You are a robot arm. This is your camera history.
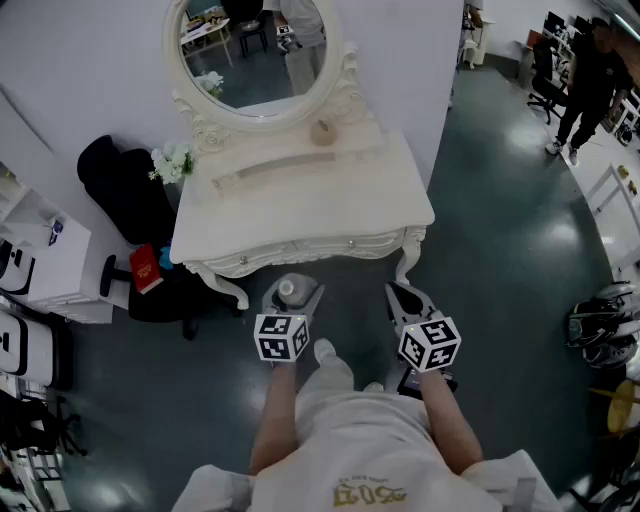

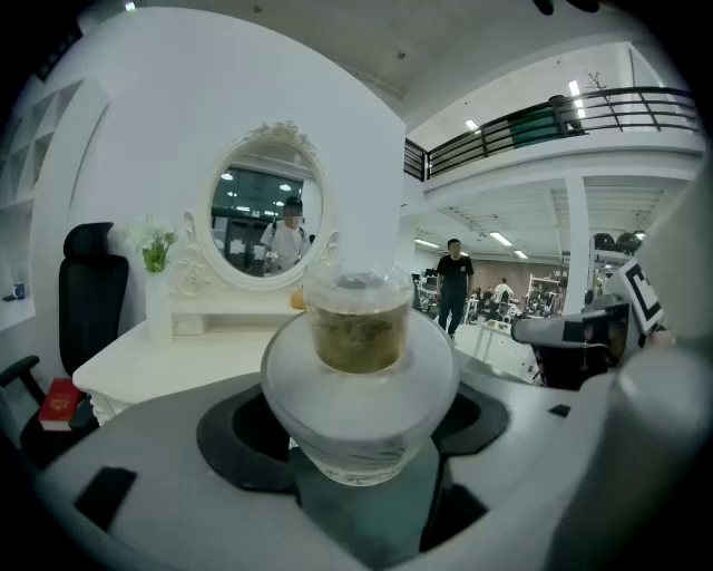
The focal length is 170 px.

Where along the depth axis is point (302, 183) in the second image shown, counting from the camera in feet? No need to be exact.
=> Roughly 2 ft.
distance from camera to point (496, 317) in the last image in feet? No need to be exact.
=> The camera is 14 ft from point (496, 317) in the last image.
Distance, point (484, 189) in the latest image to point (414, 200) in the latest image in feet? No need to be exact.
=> Best guess: 4 ft.
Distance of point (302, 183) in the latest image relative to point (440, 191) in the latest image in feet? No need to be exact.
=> They're about 9 ft apart.
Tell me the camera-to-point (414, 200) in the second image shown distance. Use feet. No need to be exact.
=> Around 9 ft.
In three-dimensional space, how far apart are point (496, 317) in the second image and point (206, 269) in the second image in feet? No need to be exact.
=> Straight line: 21 ft.
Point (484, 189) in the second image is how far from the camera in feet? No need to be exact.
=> Maybe 6 ft.
